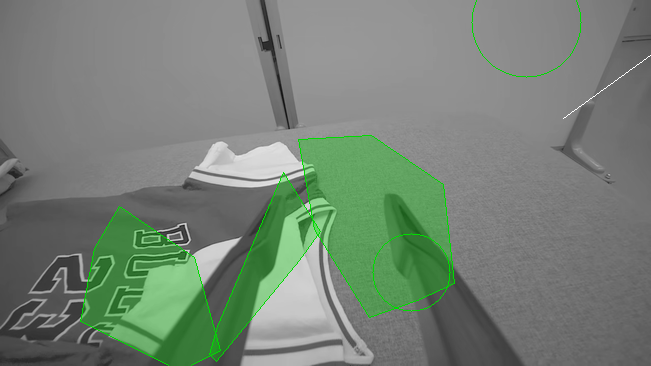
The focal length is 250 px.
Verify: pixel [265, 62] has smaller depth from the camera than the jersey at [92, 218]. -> No.
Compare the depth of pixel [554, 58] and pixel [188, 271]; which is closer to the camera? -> pixel [188, 271]
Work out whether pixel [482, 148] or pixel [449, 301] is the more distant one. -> pixel [482, 148]
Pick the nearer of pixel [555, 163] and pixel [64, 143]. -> pixel [555, 163]
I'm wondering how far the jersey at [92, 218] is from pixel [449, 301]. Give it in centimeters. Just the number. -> 39.2
